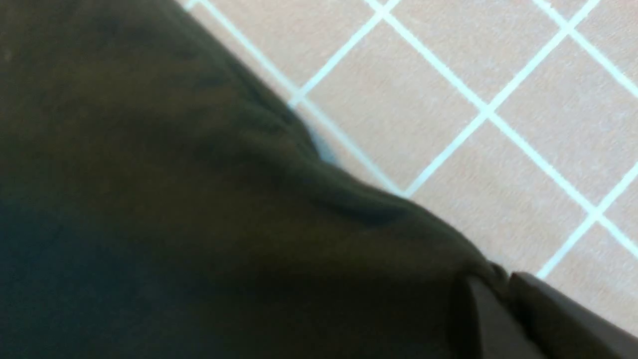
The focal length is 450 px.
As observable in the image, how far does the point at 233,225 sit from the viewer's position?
140 millimetres

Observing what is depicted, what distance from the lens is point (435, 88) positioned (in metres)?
0.153

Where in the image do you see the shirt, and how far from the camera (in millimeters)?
[150, 199], 141 millimeters

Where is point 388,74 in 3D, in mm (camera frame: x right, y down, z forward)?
(21, -39, 154)

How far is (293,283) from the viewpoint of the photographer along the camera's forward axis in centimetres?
13.8

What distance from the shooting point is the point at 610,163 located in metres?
0.151

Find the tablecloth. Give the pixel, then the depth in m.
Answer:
(498, 75), 0.154 m

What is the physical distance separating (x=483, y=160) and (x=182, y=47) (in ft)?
0.346

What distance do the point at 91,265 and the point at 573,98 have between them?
16.6 centimetres

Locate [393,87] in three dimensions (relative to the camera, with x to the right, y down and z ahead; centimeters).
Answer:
(2.2, -3.4, 15.3)

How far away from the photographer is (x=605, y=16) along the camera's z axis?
156 millimetres

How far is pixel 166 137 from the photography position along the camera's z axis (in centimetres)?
14.3

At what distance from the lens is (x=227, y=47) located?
6.06 inches

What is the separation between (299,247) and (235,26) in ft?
0.258

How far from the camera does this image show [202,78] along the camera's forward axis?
0.478 ft

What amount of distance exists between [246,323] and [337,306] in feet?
0.093
